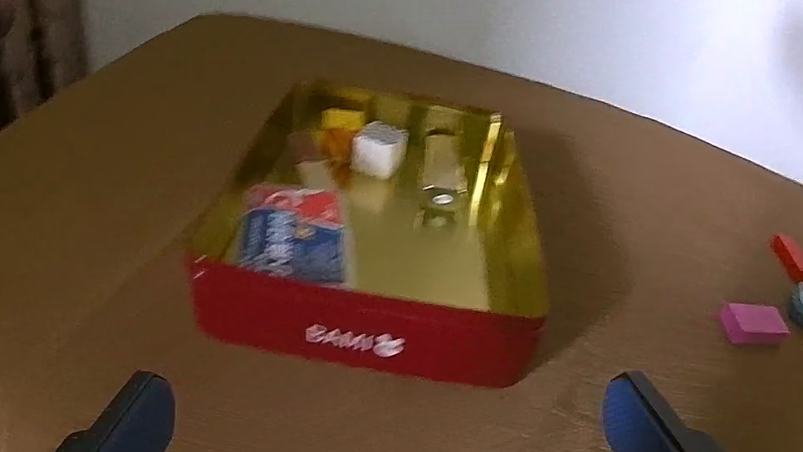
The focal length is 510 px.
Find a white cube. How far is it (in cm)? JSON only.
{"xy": [379, 152], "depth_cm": 37.7}
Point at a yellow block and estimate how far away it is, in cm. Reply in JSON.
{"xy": [340, 120], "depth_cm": 39.2}
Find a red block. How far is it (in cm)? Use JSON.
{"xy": [790, 255], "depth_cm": 37.1}
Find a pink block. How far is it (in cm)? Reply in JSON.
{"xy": [752, 322], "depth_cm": 29.8}
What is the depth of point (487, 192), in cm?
38.5
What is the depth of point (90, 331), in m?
0.236
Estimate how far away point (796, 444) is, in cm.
22.8
